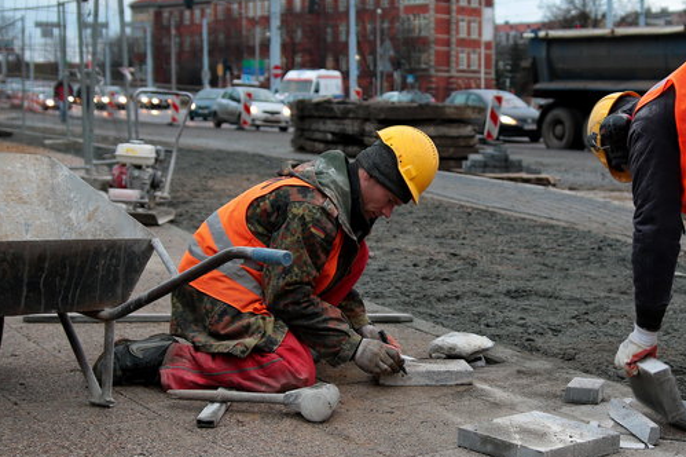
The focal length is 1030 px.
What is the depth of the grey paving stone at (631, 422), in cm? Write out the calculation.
Endpoints: (608, 401), (660, 439)
Actual size ≈ 23.9 cm
Size in the image = √((660 − 608)² + (439 − 401)²) = 64 px
Distance = focal length × actual size / size in the image = 1030 × 23.9 / 64 = 384.6 cm
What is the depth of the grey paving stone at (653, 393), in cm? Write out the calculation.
Endpoints: (635, 369), (684, 407)
Actual size ≈ 23.1 cm
Size in the image = √((684 − 635)² + (407 − 369)²) = 62 px
Distance = focal length × actual size / size in the image = 1030 × 23.1 / 62 = 383.8 cm
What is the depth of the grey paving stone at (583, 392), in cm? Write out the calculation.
Endpoints: (563, 390), (603, 390)
Actual size ≈ 16.6 cm
Size in the image = 603 − 563 = 40 px
Distance = focal length × actual size / size in the image = 1030 × 16.6 / 40 = 427.4 cm
